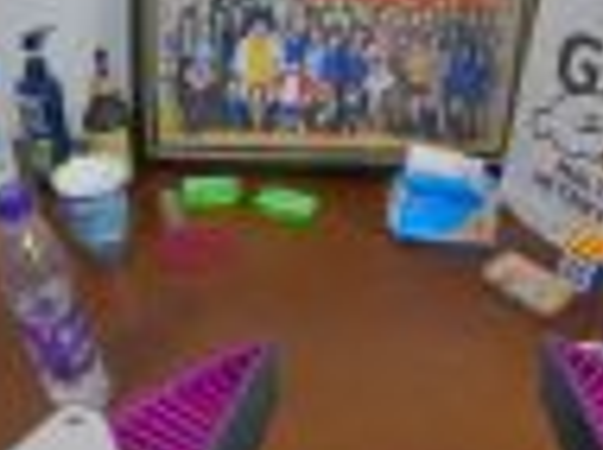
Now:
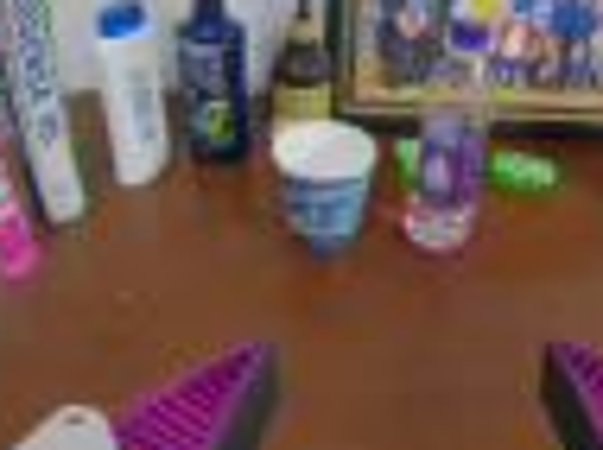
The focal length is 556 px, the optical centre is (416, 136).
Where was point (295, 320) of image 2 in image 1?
hidden
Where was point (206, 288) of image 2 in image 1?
hidden
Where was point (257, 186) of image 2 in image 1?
hidden
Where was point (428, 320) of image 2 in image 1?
[157, 315]
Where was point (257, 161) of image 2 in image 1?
hidden
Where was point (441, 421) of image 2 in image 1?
[135, 388]
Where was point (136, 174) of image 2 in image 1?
out of view
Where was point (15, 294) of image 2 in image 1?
out of view
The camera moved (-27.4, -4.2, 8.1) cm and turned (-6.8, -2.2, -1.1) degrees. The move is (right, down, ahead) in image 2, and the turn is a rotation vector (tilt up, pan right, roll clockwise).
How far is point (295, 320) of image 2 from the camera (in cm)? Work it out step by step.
Same point in image 1: hidden, so can't triangulate
Estimated depth ≈ 46.1 cm
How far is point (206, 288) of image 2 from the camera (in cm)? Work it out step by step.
Same point in image 1: hidden, so can't triangulate
Estimated depth ≈ 47.4 cm
